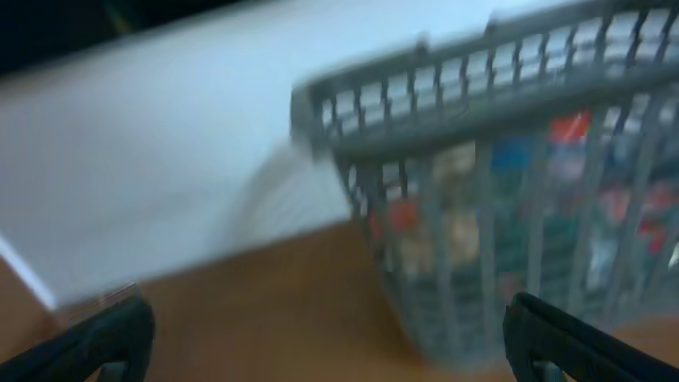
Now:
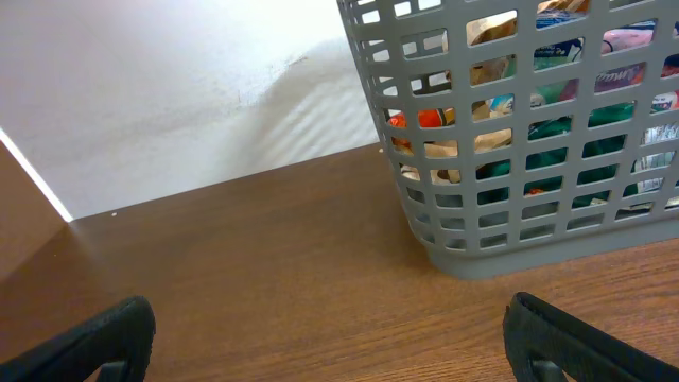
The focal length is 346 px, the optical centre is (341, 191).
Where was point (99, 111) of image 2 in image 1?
[87, 202]
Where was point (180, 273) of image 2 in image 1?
[177, 370]
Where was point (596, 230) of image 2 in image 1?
hidden
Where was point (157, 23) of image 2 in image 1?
[147, 121]
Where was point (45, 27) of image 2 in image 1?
[37, 129]
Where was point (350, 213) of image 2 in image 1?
[339, 298]
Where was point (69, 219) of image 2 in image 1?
[53, 306]
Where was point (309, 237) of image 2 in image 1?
[302, 325]
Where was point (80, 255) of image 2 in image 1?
hidden
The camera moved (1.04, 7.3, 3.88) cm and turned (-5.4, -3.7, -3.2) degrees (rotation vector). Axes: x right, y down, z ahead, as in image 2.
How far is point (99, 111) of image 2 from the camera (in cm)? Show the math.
Same point in image 1: (87, 202)
Lens distortion: small
Without the rotation = (87, 202) rotated by (5.4, 3.7, 3.2) degrees = (120, 157)
Shift in y = 157 - 111 = 46 px
Pixels from centre = 157 - 191 = -34 px
Depth = (focal length · move down - pixels from centre · move ahead) / shift = (346 · 7.3 - (-34) · 3.88) / 46 = (2525.8 - (-131.92)) / 46 = 2657.72 / 46 = 57.8 cm
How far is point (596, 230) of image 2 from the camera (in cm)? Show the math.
Same point in image 1: hidden, so can't triangulate
Depth ≈ 26.7 cm
